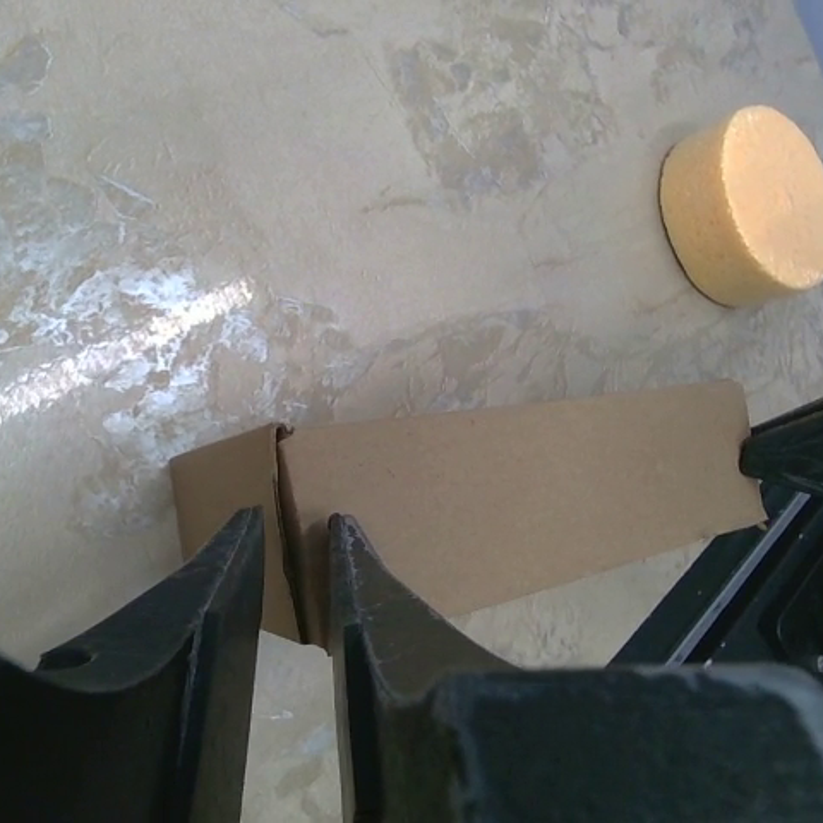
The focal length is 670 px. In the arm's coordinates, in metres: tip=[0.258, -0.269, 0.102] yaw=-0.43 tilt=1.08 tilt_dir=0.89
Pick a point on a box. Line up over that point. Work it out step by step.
Box: at (489, 506)
Spot straight below the gripper: (294, 527)
Error right in the image ≈ 0.054 m
Error up in the image ≈ 0.006 m
Image right, in the arm's axes = (cos(yaw), sin(yaw)) = (cos(-0.43), sin(-0.43)) = (0.909, -0.417)
Image up, in the arm's axes = (-sin(yaw), cos(yaw)) = (0.417, 0.909)
Move = error right × image right + error up × image up = 0.054 × (0.909, -0.417) + 0.006 × (0.417, 0.909) = (0.052, -0.017) m
Goal = tip + move = (0.258, -0.269) + (0.052, -0.017) = (0.310, -0.286) m
Length of the move = √(0.052² + (-0.017)²) = 0.055 m
Lined up before the move (within 0.02 m)? 0.055 ≥ 0.02, so no
